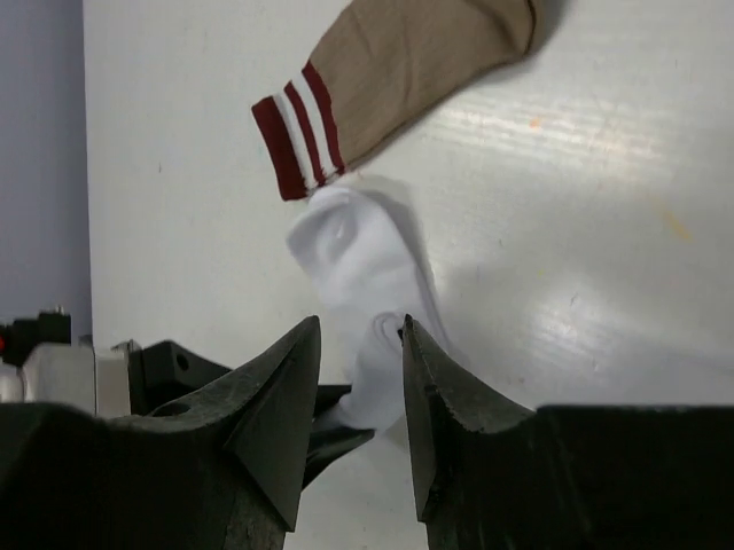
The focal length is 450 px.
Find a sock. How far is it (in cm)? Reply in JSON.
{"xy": [345, 241], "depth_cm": 28.4}
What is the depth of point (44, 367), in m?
0.12
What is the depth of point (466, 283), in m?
0.23
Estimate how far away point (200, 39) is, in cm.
37.1
